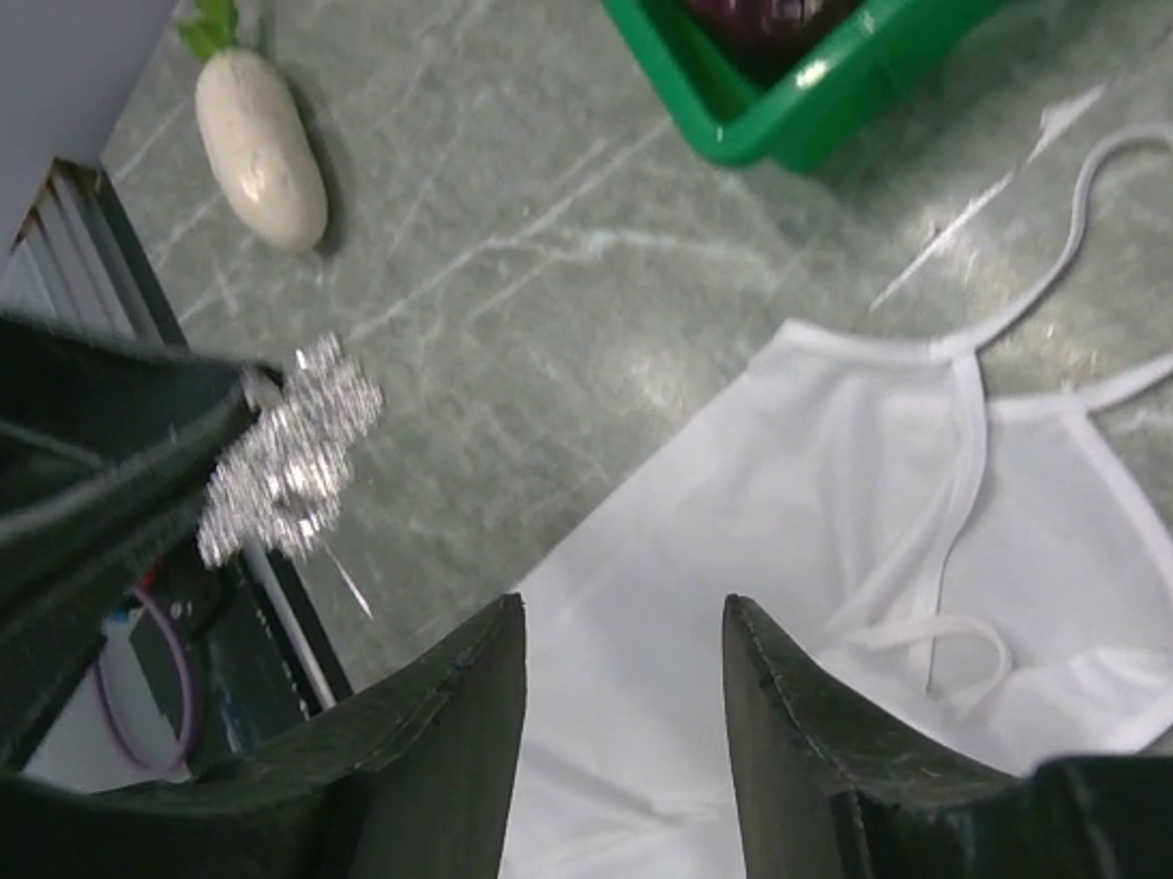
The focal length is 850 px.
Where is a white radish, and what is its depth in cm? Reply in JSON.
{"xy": [251, 127], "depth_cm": 44.4}
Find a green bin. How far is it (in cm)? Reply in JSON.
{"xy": [865, 58], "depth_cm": 25.9}
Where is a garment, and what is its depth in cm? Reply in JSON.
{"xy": [957, 545], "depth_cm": 29.3}
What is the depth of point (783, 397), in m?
0.318
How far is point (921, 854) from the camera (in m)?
0.046
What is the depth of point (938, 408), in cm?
29.6
